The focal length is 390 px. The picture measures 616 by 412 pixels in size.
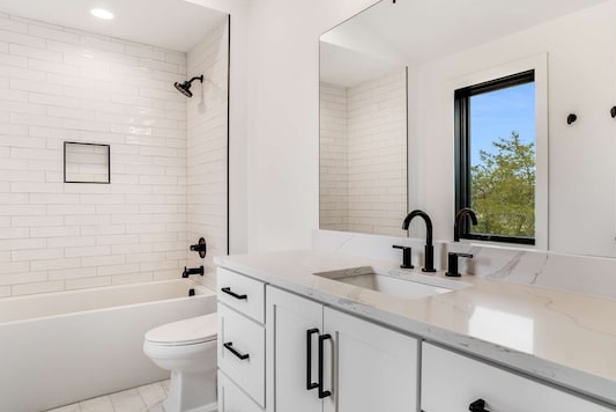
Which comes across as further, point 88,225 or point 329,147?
point 88,225

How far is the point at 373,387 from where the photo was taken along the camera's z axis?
99 cm

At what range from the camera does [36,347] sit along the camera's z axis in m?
2.37

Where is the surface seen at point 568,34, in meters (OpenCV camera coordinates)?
(0.77, -0.51, 1.14)

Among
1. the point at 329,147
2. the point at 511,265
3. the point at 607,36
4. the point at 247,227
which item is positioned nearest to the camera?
the point at 607,36

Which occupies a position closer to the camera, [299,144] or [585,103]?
[585,103]

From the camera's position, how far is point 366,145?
1.95 m

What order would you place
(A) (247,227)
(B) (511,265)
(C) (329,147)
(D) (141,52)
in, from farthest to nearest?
(D) (141,52), (A) (247,227), (C) (329,147), (B) (511,265)

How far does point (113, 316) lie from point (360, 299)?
214 centimetres

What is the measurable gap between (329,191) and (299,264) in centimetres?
62

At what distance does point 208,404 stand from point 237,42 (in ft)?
7.94

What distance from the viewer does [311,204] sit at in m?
2.29

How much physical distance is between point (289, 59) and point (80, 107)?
1.83 m

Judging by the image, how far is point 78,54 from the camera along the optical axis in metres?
3.19

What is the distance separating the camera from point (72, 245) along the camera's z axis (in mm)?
3172

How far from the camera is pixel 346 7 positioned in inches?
79.7

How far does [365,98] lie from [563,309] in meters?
1.31

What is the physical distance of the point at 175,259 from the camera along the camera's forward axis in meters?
3.60

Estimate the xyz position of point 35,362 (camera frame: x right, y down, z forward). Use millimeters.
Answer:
(-1580, 911, 2360)

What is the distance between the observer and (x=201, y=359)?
2.20 metres

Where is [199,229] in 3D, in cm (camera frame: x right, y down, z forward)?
(-92, 20, 342)

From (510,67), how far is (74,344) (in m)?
2.74

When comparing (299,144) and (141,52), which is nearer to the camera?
(299,144)
